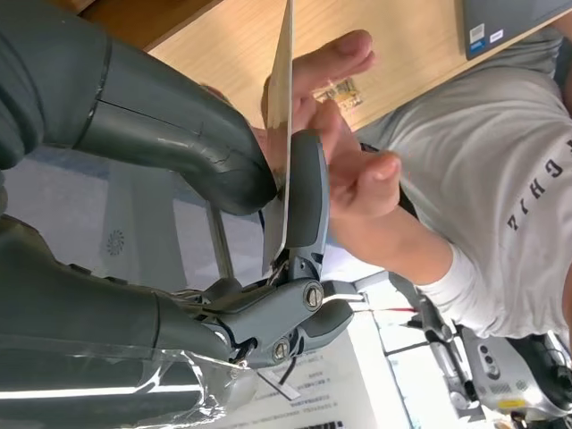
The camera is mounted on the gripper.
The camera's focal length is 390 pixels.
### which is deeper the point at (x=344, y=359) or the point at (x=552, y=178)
The point at (x=344, y=359).

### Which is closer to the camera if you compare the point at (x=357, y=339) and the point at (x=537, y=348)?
The point at (x=537, y=348).

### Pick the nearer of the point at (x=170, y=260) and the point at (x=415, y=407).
The point at (x=170, y=260).

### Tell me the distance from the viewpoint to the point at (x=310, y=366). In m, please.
~5.67 metres.

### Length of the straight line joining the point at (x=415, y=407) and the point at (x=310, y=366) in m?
~1.60 metres.

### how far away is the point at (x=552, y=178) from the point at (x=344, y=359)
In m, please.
~5.30 metres.

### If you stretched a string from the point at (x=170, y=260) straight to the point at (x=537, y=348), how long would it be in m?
~1.50 metres.

